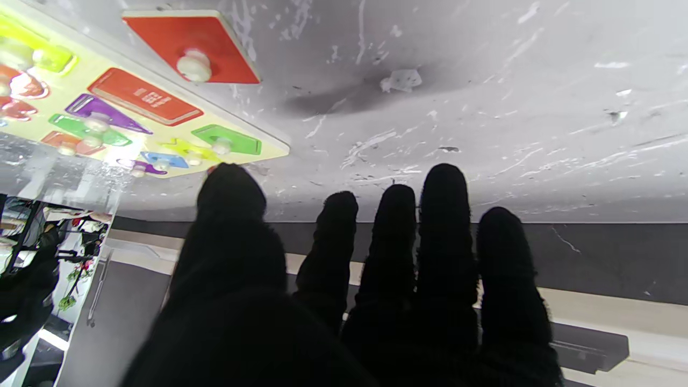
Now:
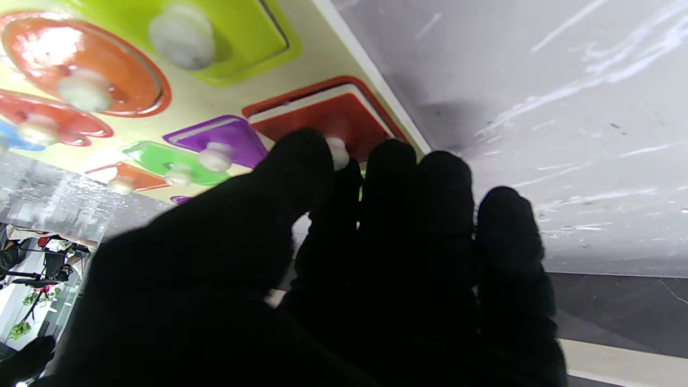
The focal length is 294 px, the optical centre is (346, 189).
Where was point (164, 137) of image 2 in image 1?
[65, 110]
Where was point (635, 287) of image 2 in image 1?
[528, 232]
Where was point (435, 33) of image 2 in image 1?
[138, 43]
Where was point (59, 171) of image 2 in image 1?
[30, 143]
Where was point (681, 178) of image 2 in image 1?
[395, 122]
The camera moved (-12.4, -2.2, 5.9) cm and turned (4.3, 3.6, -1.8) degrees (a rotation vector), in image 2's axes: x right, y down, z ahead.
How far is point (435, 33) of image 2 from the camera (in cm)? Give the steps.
Match in image 1: (138, 43)
Lens distortion: small
With the camera's turn undone = (138, 43) rotated by (-4.3, -3.6, 1.8) degrees = (122, 57)
Shift in x = 122 − 435 = -313 px
Pixels from centre = 122 − 346 = -224 px
Depth = (focal length × move right − pixels from centre × move ahead) ÷ shift = (294 × (-12.4) − (-224) × 5.9) ÷ (-313) = (-3645.6 − (-1321.6)) ÷ (-313) = -2324 ÷ (-313) = 7.4 cm
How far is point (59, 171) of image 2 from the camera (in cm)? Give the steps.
Match in image 1: (30, 143)
Lens distortion: too large to triangulate
Depth by eye ≈ 21.2 cm
